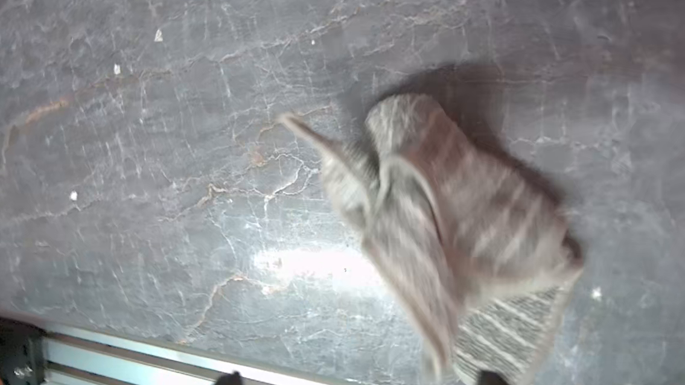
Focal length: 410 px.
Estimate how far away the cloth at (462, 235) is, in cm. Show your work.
Physical size ≈ 17.9 cm
Endpoints: (380, 102), (540, 361)
Size in pixels = √((540 - 380)² + (361 - 102)²) = 304 px
Distance = focal length · physical size / size in pixels = 410 · 17.9 / 304 = 24.1 cm
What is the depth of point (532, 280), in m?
0.228
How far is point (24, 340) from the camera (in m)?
0.379
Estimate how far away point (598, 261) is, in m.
0.235
